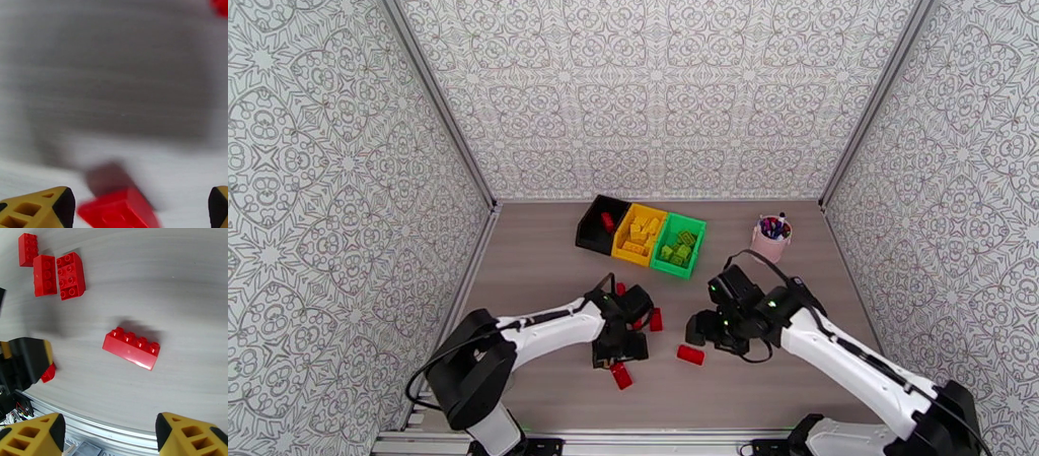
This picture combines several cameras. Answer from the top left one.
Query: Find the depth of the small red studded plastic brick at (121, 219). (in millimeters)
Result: 98 mm from the camera.
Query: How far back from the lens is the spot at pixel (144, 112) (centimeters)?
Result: 9.1 cm from the camera.
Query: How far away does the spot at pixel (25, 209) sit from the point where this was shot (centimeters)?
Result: Maybe 7.5 cm.
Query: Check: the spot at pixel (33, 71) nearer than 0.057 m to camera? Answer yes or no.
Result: No.
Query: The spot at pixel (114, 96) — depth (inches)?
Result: I'd estimate 3.4 in.
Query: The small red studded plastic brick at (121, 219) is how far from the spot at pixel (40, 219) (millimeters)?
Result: Looks like 51 mm.
